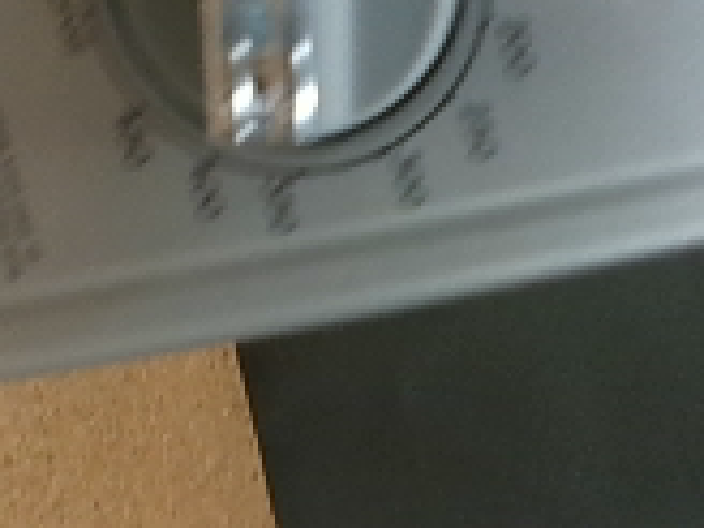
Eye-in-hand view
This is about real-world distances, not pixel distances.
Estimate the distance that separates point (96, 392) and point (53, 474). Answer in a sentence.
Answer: The direct distance between point (96, 392) and point (53, 474) works out to 3.8 cm.
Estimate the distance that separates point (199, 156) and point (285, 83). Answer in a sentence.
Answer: The direct distance between point (199, 156) and point (285, 83) works out to 2.5 cm.
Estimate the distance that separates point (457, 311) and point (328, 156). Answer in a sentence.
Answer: The direct distance between point (457, 311) and point (328, 156) works out to 37.8 cm.
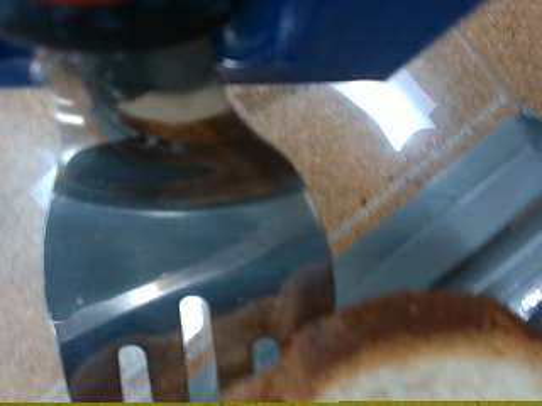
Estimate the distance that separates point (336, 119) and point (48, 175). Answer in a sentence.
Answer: The direct distance between point (336, 119) and point (48, 175) works out to 11.8 cm.
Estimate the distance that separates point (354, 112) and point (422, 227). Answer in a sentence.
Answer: The direct distance between point (354, 112) and point (422, 227) works out to 7.9 cm.
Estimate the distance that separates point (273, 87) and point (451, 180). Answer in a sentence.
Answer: The direct distance between point (273, 87) and point (451, 180) works out to 8.9 cm.
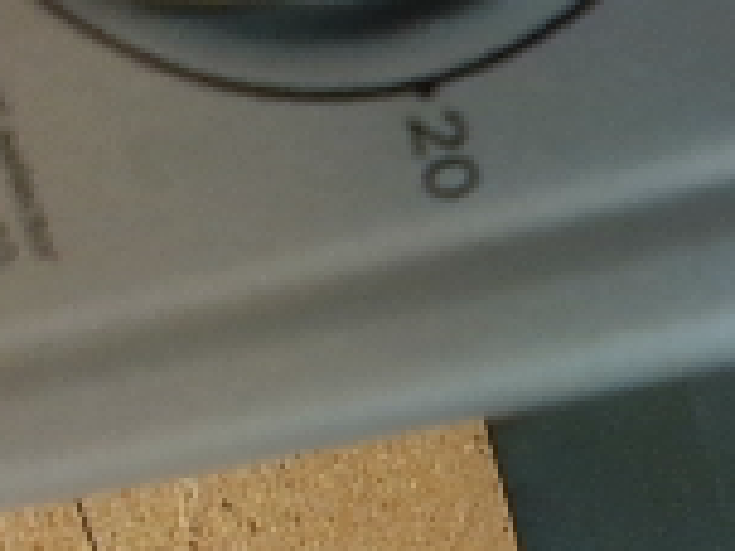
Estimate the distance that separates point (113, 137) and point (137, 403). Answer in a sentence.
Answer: The direct distance between point (113, 137) and point (137, 403) works out to 1.4 cm.
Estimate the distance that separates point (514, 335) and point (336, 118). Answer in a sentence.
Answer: The direct distance between point (514, 335) and point (336, 118) works out to 1.4 cm.
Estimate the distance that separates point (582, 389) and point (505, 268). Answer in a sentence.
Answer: The direct distance between point (582, 389) and point (505, 268) works out to 0.7 cm.
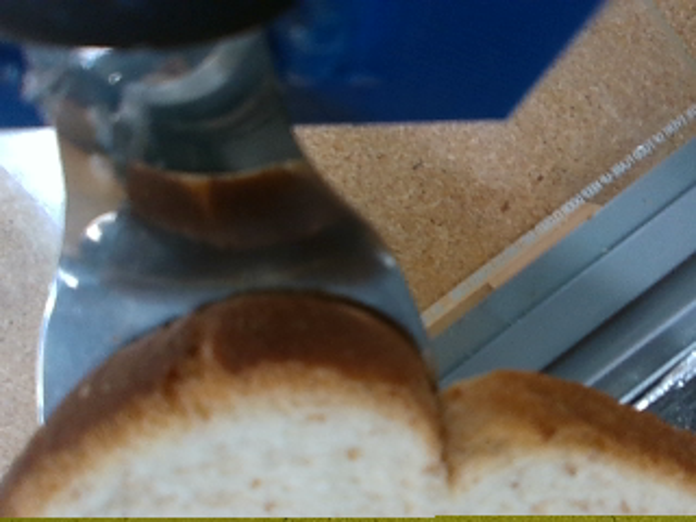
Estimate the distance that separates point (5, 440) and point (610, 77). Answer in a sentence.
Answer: The direct distance between point (5, 440) and point (610, 77) works out to 23.8 cm.
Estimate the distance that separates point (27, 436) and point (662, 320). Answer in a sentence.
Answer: The direct distance between point (27, 436) and point (662, 320) works out to 20.0 cm.
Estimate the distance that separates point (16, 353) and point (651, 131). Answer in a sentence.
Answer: The direct distance between point (16, 353) and point (651, 131) works out to 22.7 cm.
